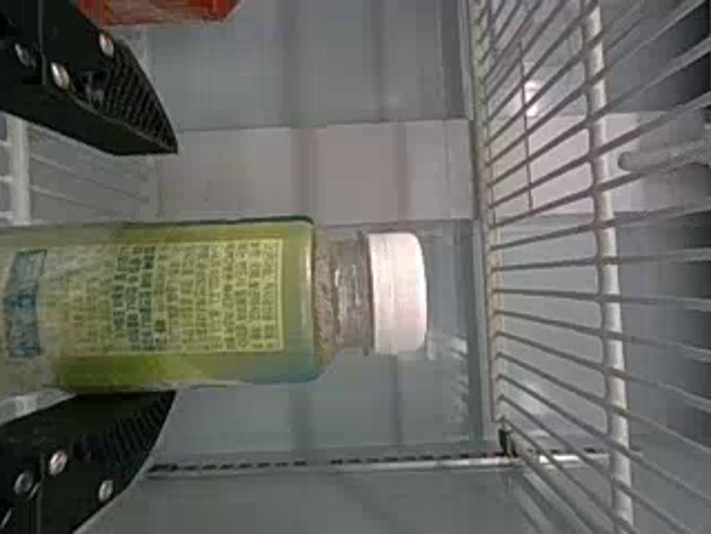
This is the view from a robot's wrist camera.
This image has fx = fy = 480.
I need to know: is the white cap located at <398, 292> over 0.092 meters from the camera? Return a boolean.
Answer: true
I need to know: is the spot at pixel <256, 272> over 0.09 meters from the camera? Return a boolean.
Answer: true
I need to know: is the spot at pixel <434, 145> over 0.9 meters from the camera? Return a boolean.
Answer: false
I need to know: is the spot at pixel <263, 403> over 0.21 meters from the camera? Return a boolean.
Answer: true
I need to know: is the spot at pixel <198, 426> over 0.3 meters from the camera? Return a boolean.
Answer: true
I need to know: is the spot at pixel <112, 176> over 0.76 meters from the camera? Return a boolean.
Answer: false
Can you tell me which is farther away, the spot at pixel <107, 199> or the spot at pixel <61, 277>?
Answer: the spot at pixel <107, 199>
